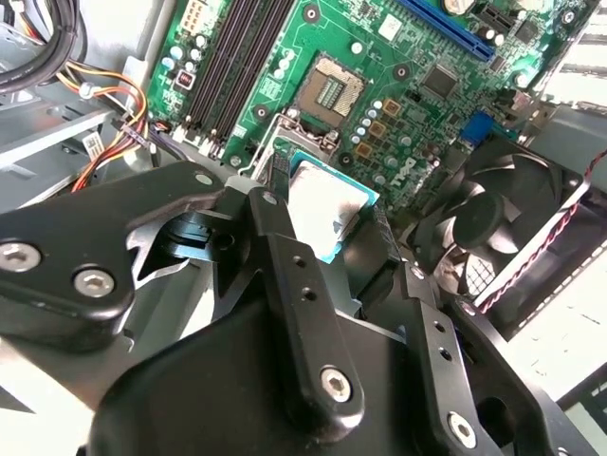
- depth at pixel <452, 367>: 8 cm
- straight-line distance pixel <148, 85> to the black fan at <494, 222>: 25 cm
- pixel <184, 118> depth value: 28 cm
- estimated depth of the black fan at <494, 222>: 20 cm
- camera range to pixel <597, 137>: 20 cm
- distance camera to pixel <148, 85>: 27 cm
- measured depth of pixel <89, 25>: 26 cm
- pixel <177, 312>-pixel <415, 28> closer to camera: Pixel <415, 28>
